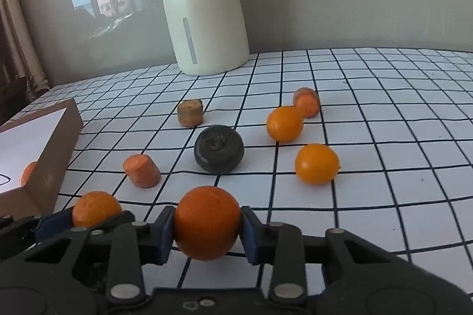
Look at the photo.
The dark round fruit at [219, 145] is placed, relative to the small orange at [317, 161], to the left in this shot.
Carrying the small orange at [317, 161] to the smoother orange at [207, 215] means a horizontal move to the left in the frame.
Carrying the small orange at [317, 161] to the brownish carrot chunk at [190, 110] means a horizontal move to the left in the frame.
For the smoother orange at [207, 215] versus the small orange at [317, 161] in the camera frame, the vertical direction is down.
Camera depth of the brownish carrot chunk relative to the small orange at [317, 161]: farther.
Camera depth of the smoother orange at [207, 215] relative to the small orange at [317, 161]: closer.
